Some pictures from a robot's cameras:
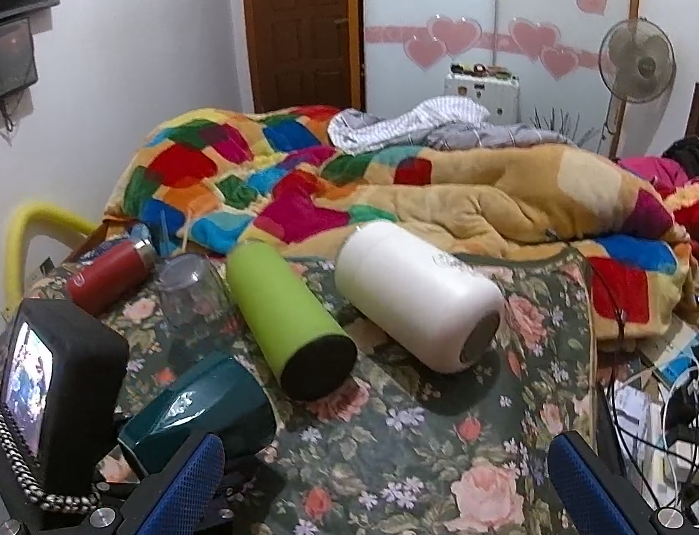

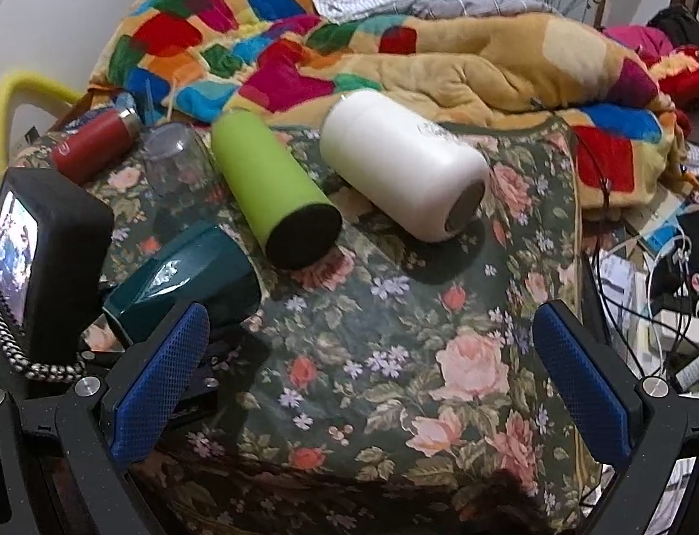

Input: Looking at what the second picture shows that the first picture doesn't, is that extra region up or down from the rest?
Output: Down.
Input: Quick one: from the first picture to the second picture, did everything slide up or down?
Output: Up.
